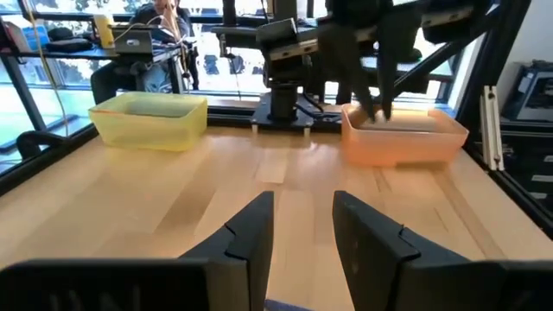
Q: Would you say the spot at (441, 187) is behind the spot at (466, 156), depth-wise, from the camera's view? (yes/no)
A: No
Q: Would you say the spot at (202, 71) is behind the spot at (172, 104), depth-wise, from the camera's view? (yes/no)
A: Yes
Q: Would you say the spot at (68, 250) is behind the spot at (206, 51), depth-wise, from the camera's view? (yes/no)
A: No
Q: Is the camera more than 2cm away from the spot at (210, 286)? (yes/no)
A: Yes
Q: how far apart the spot at (172, 104) and the spot at (206, 51)
In cm, please. Just the number.
A: 241.8
